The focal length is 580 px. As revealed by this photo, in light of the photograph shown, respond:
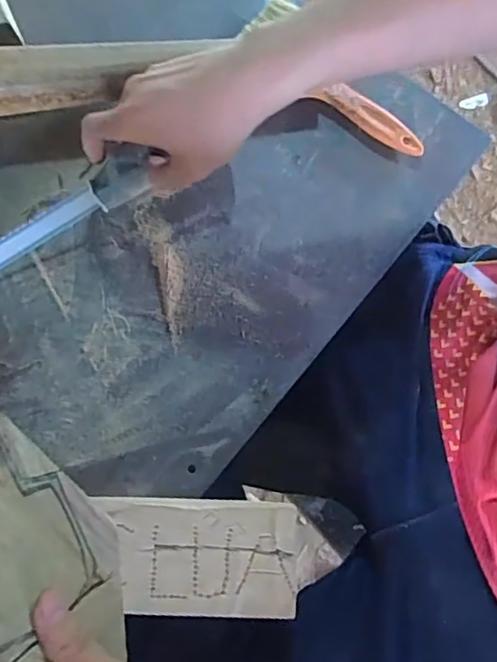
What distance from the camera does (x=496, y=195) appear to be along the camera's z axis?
1.277 m

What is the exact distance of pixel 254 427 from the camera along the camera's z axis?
17.83 inches

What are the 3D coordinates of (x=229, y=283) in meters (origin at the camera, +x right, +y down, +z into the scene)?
(-0.013, -0.039, 0.474)

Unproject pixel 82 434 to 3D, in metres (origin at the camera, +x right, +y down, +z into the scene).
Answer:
(-0.125, 0.079, 0.451)

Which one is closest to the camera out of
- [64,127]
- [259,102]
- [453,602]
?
[259,102]

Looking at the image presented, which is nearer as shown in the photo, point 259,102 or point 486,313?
point 259,102

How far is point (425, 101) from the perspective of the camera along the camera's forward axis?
0.505 m

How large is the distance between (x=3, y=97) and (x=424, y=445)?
17.34 inches

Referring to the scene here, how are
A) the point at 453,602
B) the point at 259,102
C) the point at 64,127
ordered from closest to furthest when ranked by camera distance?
the point at 259,102, the point at 453,602, the point at 64,127

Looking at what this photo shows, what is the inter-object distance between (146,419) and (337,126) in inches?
11.58

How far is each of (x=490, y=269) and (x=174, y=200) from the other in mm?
269

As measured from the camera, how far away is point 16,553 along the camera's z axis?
0.285 meters

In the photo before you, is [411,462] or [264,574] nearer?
[264,574]

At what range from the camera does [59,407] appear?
456mm

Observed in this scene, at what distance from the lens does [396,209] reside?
484mm

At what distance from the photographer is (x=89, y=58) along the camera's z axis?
47.0cm

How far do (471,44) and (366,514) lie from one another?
1.152ft

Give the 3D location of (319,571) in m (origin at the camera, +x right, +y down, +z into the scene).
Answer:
(0.137, 0.451, 1.100)

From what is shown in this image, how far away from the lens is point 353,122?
1.631 ft

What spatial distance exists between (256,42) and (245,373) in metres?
0.236

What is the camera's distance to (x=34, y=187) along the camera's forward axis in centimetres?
49.5

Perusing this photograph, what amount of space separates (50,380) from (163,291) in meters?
0.111

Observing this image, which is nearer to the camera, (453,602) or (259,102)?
(259,102)
